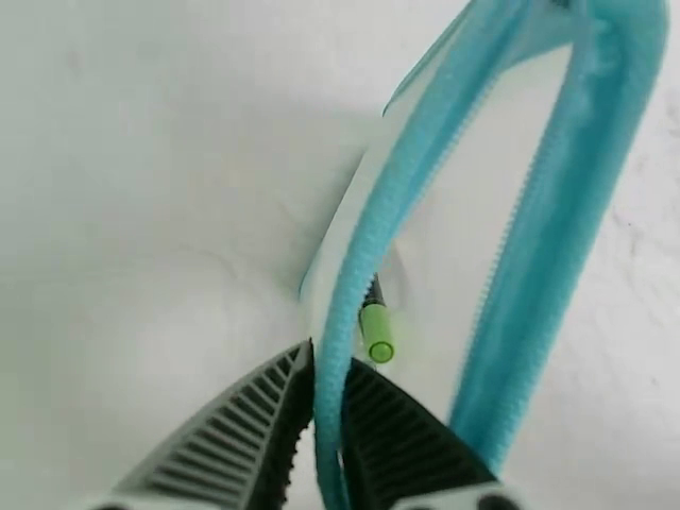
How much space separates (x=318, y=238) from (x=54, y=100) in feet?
0.68

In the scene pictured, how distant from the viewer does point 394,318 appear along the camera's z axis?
298 millimetres

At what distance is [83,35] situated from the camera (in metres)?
0.33

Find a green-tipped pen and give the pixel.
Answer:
(376, 338)

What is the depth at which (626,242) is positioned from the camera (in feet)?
0.94

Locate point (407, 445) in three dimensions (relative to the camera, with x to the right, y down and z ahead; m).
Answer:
(0.013, 0.037, 0.093)

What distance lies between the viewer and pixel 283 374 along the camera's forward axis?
0.12 m

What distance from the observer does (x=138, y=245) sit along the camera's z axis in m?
0.31

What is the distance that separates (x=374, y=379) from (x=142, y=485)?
54 mm

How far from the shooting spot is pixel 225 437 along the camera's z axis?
93 mm

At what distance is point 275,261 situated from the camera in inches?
11.91

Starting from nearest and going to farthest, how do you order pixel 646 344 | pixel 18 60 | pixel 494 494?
pixel 494 494, pixel 646 344, pixel 18 60

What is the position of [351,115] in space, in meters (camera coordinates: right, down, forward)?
(0.007, -0.090, 0.308)

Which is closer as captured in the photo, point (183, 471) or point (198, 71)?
point (183, 471)

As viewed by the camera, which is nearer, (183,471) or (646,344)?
(183,471)

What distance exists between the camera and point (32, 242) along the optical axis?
0.32 m

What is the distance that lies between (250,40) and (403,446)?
0.30m

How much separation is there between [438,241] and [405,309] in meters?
0.05
